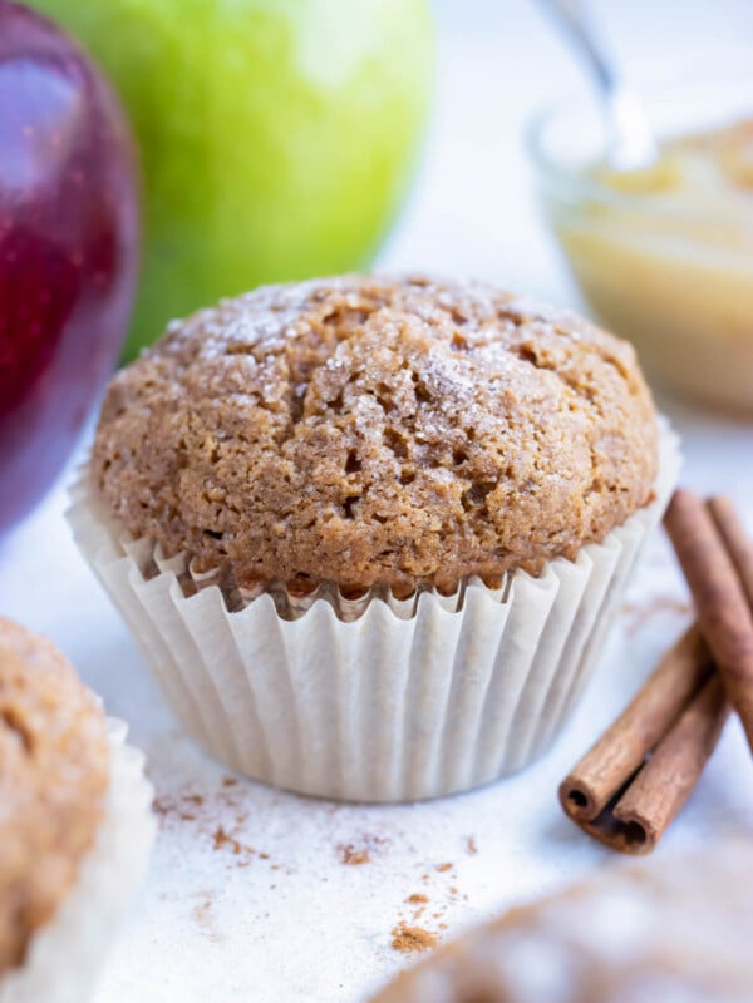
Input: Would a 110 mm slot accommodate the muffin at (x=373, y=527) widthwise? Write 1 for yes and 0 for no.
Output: 1
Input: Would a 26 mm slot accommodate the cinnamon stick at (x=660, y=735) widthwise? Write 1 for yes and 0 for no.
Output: 1
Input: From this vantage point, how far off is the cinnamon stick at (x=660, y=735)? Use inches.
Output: 9.9 in
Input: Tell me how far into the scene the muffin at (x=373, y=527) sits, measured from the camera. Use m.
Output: 0.229 m
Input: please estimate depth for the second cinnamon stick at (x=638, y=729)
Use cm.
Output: 25.0 cm
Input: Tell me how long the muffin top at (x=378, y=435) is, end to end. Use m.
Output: 0.066 m
